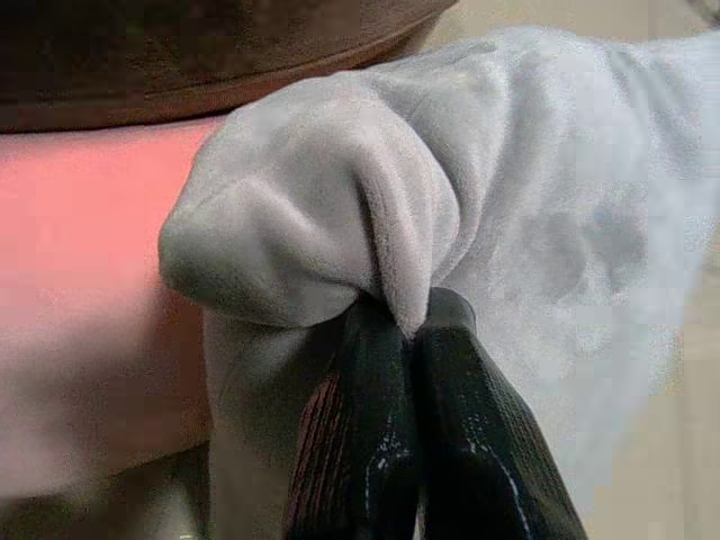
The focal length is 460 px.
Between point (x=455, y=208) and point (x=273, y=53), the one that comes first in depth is point (x=455, y=208).
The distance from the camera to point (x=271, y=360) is 10 cm.
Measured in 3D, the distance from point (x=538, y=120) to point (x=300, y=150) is 6 cm.
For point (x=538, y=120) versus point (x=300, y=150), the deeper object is point (x=538, y=120).
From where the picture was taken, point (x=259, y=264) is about 8 cm away.
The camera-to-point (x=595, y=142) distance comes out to 12 cm.
